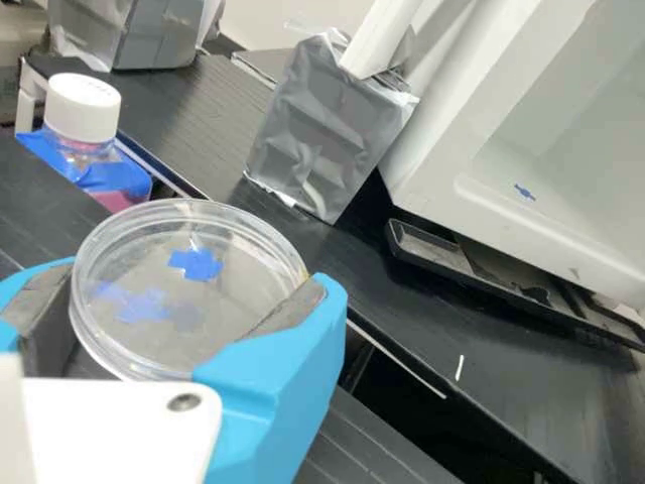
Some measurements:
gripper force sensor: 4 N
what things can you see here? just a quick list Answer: clear round dish, blue gripper, white-capped bottle, grey wrapped objects, white machine, black bench
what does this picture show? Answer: a blue gripper holding a clear round dish in what looks like a lab, with a white machine and a bottle nearby.
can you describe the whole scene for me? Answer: a gripper with blue and grey fingers is holding a clear round dish with blue tape on it over a dark surface. behind it there's a white-capped bottle with blue tape around it and some things wrapped in shiny grey material. a big white machine with an opening stands on the right, with a black tray beneath it.
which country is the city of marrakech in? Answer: morocco
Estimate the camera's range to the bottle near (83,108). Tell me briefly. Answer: 25.6 cm from the camera.
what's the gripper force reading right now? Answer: the gripper force sensor reads 4 N.
